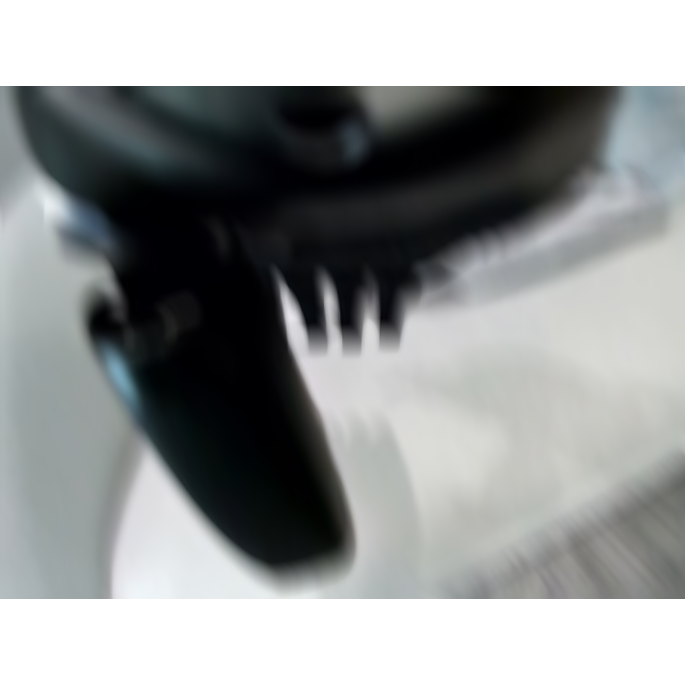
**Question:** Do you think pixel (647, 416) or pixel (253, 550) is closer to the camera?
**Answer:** Pixel (253, 550)

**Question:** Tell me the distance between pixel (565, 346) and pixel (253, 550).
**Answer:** 0.289 m

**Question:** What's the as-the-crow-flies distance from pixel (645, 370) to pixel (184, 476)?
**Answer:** 0.334 m

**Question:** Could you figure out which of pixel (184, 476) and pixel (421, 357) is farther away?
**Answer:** Pixel (421, 357)

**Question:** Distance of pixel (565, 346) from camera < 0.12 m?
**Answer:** No

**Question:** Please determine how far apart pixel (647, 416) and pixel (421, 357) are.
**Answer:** 0.178 m

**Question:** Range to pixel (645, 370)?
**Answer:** 0.258 m

